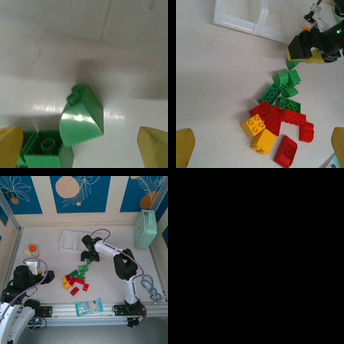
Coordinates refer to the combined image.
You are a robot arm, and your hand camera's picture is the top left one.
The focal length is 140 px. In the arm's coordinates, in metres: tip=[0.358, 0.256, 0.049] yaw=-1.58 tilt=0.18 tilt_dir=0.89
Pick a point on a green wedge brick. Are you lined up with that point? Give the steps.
Green wedge brick: at (81, 118)
Where the gripper would land: (80, 132)
Offset right in the picture ≈ 0.001 m
Offset up in the picture ≈ 0.012 m
Picture right, in the arm's axes = (cos(yaw), sin(yaw)) = (cos(-1.58), sin(-1.58)) = (-0.009, -1.000)
Picture up, in the arm's axes = (-sin(yaw), cos(yaw)) = (1.000, -0.009)
Move = offset right × picture right + offset up × picture up = 0.001 × (-0.009, -1.000) + 0.012 × (1.000, -0.009) = (0.012, -0.001) m
New position = tip + move = (0.358, 0.256) + (0.012, -0.001) = (0.370, 0.255) m
Distance to move = √(0.012² + (-0.001)²) = 0.012 m
Lined up (within 0.02 m)? 0.012 < 0.02, so yes
